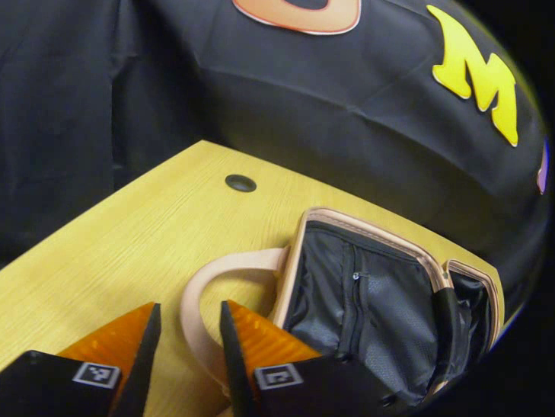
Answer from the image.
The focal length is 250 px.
- nearest to cam (pixel x=62, y=120|pixel x=135, y=166): Pixel x=62, y=120.
- distance pixel x=62, y=120 to pixel x=148, y=321: 397 millimetres.
- lens-to-pixel x=313, y=134 distance: 442 millimetres.
